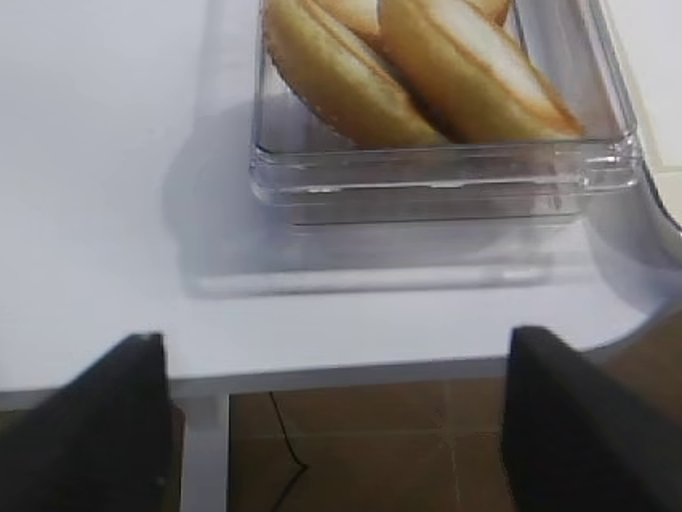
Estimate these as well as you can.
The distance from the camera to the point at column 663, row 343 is 1146 mm.
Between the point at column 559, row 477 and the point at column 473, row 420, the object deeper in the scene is the point at column 473, row 420.
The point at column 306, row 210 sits 309 mm from the camera.
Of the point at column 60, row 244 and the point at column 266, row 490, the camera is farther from the point at column 266, row 490.
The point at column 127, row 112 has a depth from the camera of 357 mm.
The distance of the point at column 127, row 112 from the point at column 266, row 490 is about 811 mm.
